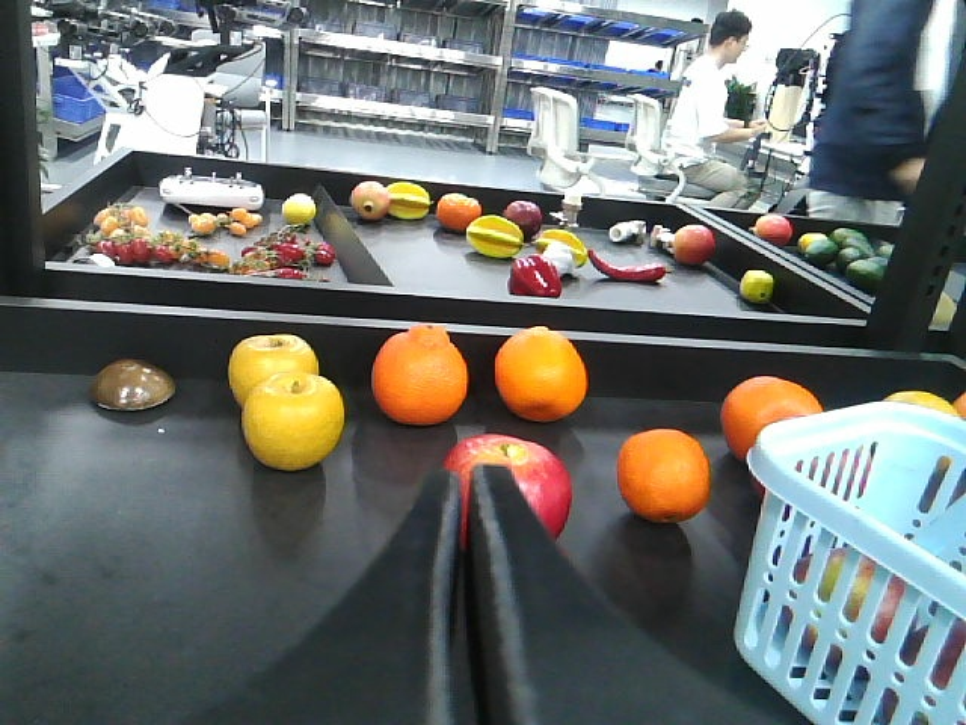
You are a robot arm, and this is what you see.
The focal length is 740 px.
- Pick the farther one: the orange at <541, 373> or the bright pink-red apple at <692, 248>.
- The bright pink-red apple.
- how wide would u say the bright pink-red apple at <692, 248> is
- About 7.7 cm.
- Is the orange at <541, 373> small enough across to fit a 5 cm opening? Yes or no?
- No.
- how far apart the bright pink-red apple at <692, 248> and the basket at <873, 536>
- About 109.8 cm.
